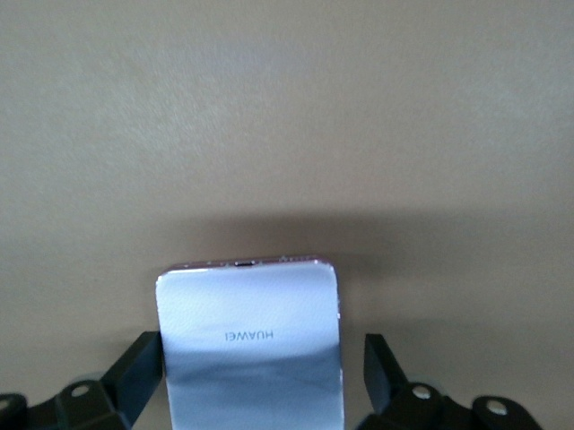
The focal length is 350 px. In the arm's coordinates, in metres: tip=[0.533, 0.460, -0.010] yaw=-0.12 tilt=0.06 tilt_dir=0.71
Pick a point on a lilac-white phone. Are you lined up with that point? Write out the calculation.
Lilac-white phone: pixel (249, 326)
Where the gripper would land: (266, 342)
Gap right in the image ≈ -0.005 m
Gap up in the image ≈ 0.019 m
Image right, in the arm's axes = (cos(yaw), sin(yaw)) = (cos(-0.12), sin(-0.12)) = (0.993, -0.120)
Image up, in the arm's axes = (-sin(yaw), cos(yaw)) = (0.120, 0.993)
Move = gap right × image right + gap up × image up = -0.005 × (0.993, -0.120) + 0.019 × (0.120, 0.993) = (-0.003, 0.019) m
Target = tip + move = (0.533, 0.460) + (-0.003, 0.019) = (0.530, 0.479) m
Length of the move = √((-0.003)² + 0.019²) = 0.019 m
Lined up (within 0.02 m)? 0.019 < 0.02, so yes
